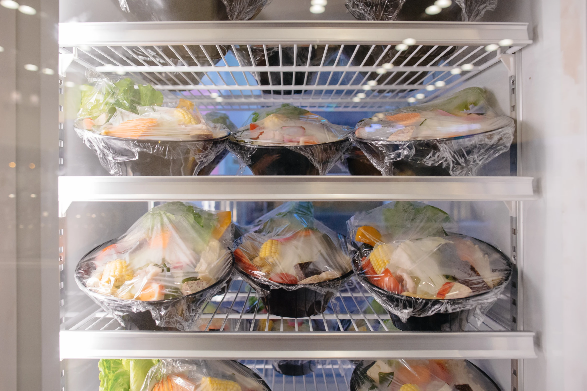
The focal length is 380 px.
[INFO] the sliced carrot @ x=131, y=128 distance from the black plastic bowl @ x=415, y=302 (inches): 16.1
[INFO] real length of the food display shelf @ x=291, y=189 (inches): 22.5
[INFO] object length the sliced carrot @ x=131, y=128 (inches): 2.7
